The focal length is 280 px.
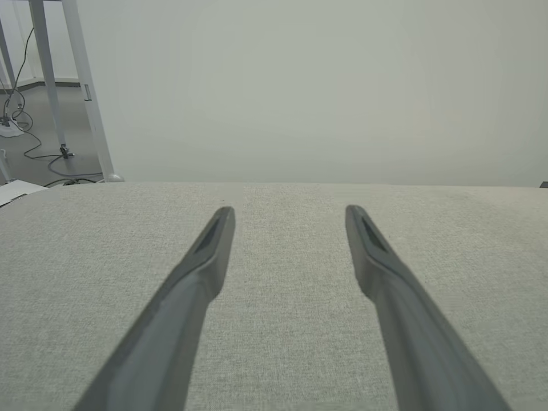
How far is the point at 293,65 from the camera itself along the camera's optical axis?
0.50 m

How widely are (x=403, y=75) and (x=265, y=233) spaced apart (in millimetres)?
438

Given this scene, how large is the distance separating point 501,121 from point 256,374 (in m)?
0.72

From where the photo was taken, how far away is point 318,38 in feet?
1.57

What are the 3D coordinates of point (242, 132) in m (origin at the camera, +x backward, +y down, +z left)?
(-0.556, -0.146, 0.063)

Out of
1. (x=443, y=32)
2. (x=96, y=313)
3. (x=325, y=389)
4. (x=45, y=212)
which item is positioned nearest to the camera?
(x=325, y=389)

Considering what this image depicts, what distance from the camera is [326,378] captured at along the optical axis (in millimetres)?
189

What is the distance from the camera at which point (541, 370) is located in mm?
196

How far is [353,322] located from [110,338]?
184 millimetres

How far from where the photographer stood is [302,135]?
56.8 centimetres

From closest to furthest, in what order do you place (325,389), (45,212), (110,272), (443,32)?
(325,389) < (110,272) < (45,212) < (443,32)

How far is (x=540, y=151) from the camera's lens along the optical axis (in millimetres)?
643

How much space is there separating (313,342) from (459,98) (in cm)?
59.2

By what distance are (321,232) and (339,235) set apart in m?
0.02

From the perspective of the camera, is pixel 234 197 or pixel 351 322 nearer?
pixel 351 322

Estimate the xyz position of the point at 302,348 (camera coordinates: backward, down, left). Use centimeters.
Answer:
(-20.6, 10.4, -2.1)

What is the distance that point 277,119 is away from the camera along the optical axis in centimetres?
54.8

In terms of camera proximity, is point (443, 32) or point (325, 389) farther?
point (443, 32)

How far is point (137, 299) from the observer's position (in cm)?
23.4

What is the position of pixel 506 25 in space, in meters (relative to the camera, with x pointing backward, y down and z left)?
(-0.488, -0.339, -0.438)

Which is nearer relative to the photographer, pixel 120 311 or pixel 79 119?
pixel 120 311

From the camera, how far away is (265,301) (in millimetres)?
238

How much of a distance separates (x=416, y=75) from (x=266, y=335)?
0.55 metres
